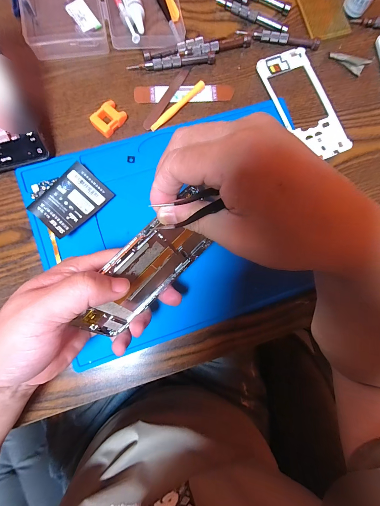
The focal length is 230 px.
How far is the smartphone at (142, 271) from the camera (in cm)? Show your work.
Edges: (185, 227), (83, 329)
Actual size across the view ≈ 12.0 cm
Size in the image = √((185 - 83)² + (329 - 227)²) = 144 px
Depth = focal length · actual size / size in the image = 230 · 12.0 / 144 = 19.2 cm
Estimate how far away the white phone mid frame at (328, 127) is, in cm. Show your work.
Edges: (276, 54), (329, 158)
Actual size across the view ≈ 14.4 cm
Size in the image = √((329 - 276)² + (158 - 54)²) = 117 px
Depth = focal length · actual size / size in the image = 230 · 14.4 / 117 = 28.3 cm
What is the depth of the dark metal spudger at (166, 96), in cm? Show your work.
Edges: (188, 66), (144, 129)
Actual size across the view ≈ 9.0 cm
Size in the image = √((188 - 144)² + (129 - 66)²) = 77 px
Depth = focal length · actual size / size in the image = 230 · 9.0 / 77 = 26.9 cm
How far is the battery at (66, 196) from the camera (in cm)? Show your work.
Edges: (45, 225), (96, 178)
Actual size across the view ≈ 7.5 cm
Size in the image = √((96 - 45)² + (225 - 178)²) = 69 px
Depth = focal length · actual size / size in the image = 230 · 7.5 / 69 = 25.0 cm
